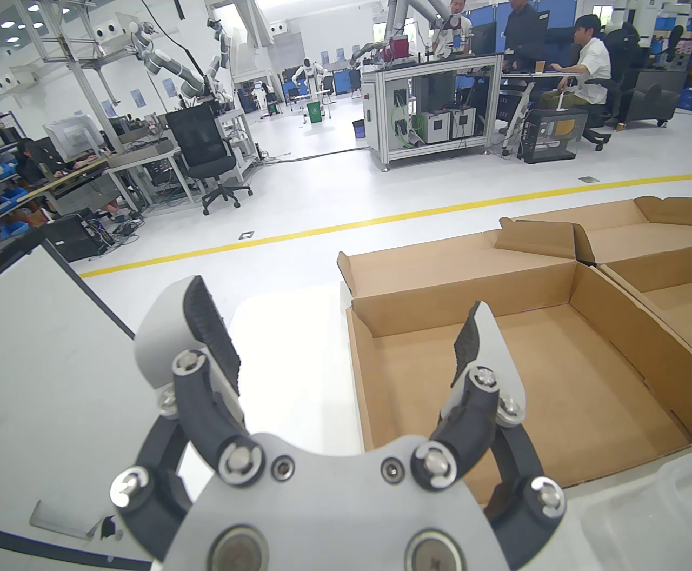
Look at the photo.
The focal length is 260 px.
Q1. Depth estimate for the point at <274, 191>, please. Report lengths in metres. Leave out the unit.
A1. 2.97

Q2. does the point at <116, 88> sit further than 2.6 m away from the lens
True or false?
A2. true

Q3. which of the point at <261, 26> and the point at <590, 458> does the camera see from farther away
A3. point at <261, 26>

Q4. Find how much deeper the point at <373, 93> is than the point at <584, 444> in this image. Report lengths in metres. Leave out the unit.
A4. 2.32

